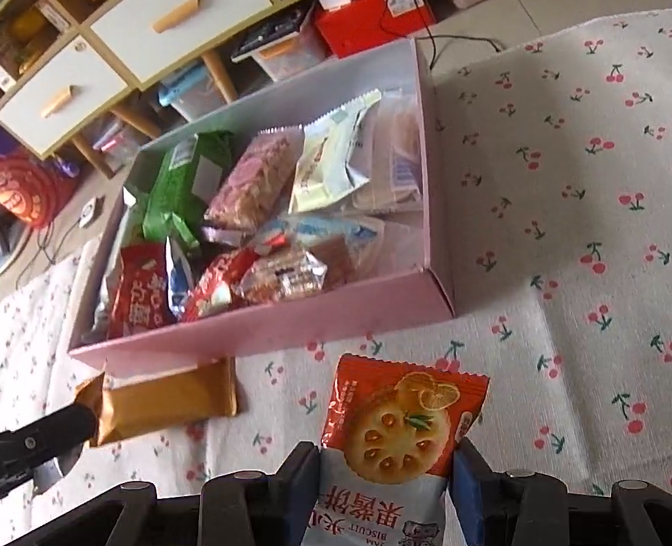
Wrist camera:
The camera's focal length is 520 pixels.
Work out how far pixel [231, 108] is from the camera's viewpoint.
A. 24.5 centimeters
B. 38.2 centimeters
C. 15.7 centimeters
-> B
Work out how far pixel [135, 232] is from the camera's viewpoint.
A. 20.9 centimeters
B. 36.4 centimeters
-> B
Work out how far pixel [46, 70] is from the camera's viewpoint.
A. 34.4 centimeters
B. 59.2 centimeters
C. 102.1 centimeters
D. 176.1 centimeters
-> C
